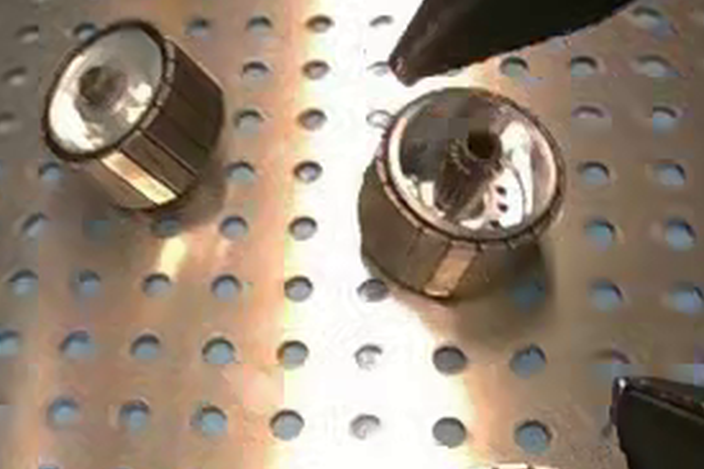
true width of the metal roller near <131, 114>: 5 cm.
